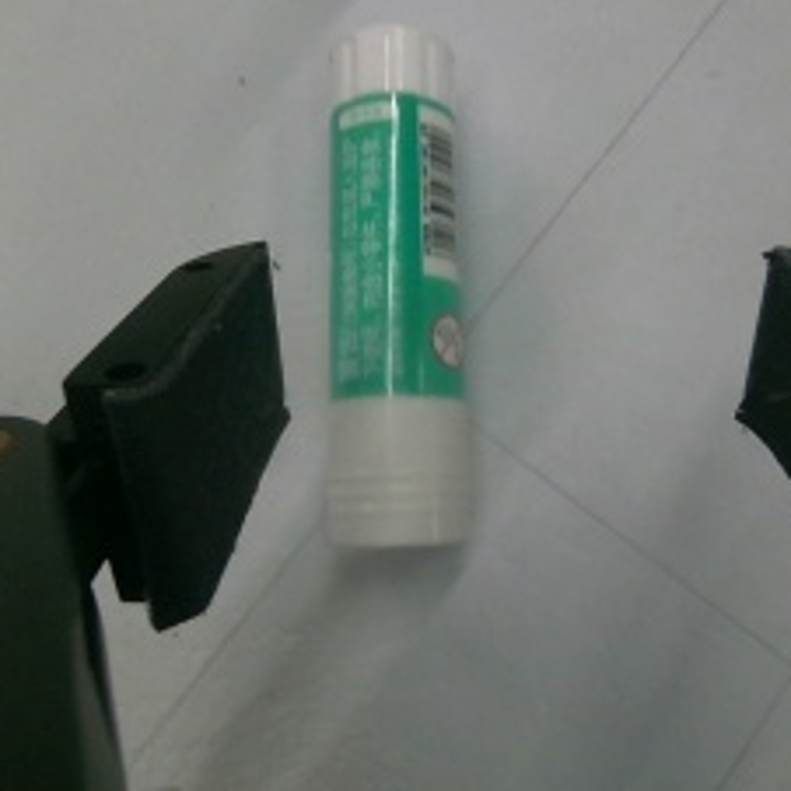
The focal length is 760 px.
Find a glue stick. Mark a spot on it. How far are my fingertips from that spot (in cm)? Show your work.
Where the fingertips would meet: pixel (499, 338), depth ≈ 10.8 cm
Glue stick: pixel (400, 285), depth ≈ 13.2 cm
Forward = object depth − fingertip depth = 13.2 − 10.8 = 2.4 cm
Right of the fingertips ≈ -1.6 cm
Down from the fingertips ≈ -1.0 cm
Straight-line distance = √(forward² + right² + down²) = √(2.4² + (-1.6)² + (-1.0)²) = 3.1 cm
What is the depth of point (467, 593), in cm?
14.8
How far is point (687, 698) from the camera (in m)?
0.15
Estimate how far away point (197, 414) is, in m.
0.09
